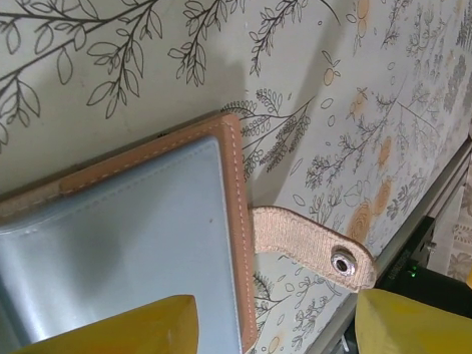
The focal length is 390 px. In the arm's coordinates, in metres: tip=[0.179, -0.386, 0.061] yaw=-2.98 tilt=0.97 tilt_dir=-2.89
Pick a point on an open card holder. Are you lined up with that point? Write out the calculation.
Open card holder: pixel (126, 228)
Where the gripper would land if lowered vertically: (177, 263)
Error right in the image ~ -0.013 m
Error up in the image ~ 0.018 m
Image right, in the arm's axes = (cos(yaw), sin(yaw)) = (cos(-2.98), sin(-2.98)) = (-0.987, -0.161)
Image up, in the arm's axes = (-sin(yaw), cos(yaw)) = (0.161, -0.987)
Move = error right * image right + error up * image up = -0.013 * (-0.987, -0.161) + 0.018 * (0.161, -0.987) = (0.016, -0.016) m
Goal = tip + move = (0.179, -0.386) + (0.016, -0.016) = (0.195, -0.402) m
Distance to move = sqrt(0.016**2 + (-0.016)**2) = 0.023 m
Lined up (within 0.02 m)? 0.023 >= 0.02, so no
